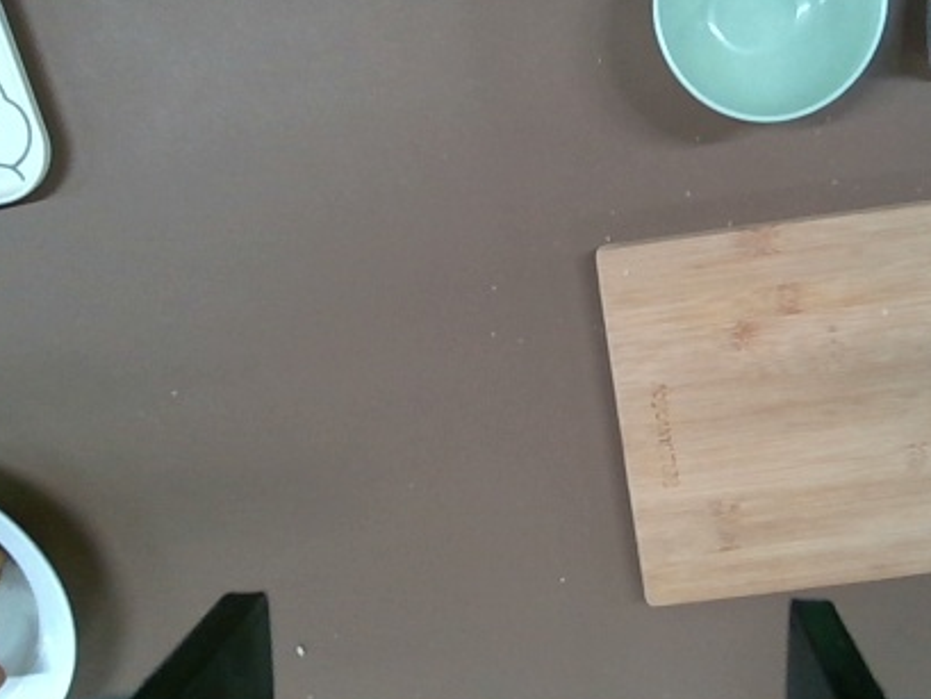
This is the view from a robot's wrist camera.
Input: Current distance from fingertips to the wooden cutting board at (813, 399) in inches? Roughly is fine.
Output: About 16 inches
